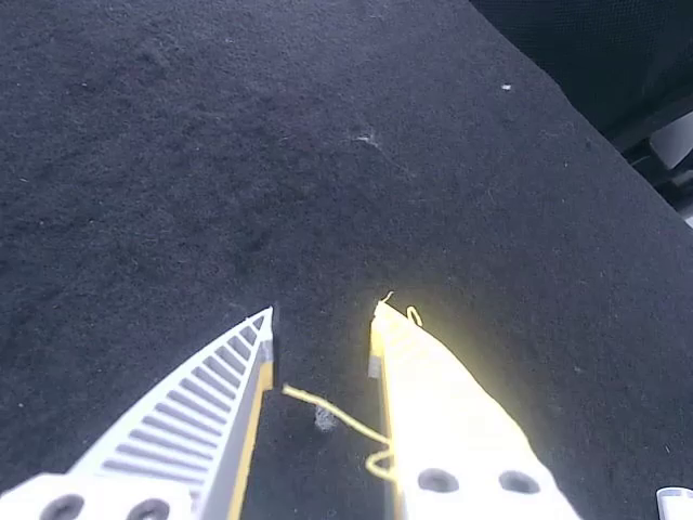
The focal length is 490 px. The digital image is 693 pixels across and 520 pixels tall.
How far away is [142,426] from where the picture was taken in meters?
0.096

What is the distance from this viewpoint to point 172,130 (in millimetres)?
210

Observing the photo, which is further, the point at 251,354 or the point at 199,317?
the point at 199,317

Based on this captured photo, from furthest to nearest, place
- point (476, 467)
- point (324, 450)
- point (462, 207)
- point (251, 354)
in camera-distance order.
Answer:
point (462, 207)
point (324, 450)
point (251, 354)
point (476, 467)

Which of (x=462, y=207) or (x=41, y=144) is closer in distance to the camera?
(x=41, y=144)

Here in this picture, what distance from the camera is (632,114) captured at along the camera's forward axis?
22.87 inches

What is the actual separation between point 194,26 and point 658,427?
12.45 inches

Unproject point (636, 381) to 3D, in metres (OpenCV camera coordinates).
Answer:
(0.166, 0.071, 0.270)

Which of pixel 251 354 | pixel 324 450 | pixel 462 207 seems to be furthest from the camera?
pixel 462 207

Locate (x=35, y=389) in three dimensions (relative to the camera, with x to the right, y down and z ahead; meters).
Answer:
(-0.090, 0.041, 0.150)

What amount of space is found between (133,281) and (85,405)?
4.4 cm

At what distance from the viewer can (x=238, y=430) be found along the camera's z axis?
102mm

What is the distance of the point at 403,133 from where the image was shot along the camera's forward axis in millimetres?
275

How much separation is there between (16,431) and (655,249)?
37.5 centimetres

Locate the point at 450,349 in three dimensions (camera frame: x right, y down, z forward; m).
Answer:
(0.054, 0.044, 0.225)

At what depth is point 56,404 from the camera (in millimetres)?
151

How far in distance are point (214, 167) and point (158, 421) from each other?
0.134 metres

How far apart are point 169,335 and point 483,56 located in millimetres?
293

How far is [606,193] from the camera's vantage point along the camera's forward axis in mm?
345

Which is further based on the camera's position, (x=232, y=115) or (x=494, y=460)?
(x=232, y=115)

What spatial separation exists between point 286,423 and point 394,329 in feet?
0.246

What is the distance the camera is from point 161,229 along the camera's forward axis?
0.620 ft

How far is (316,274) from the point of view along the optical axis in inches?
8.31
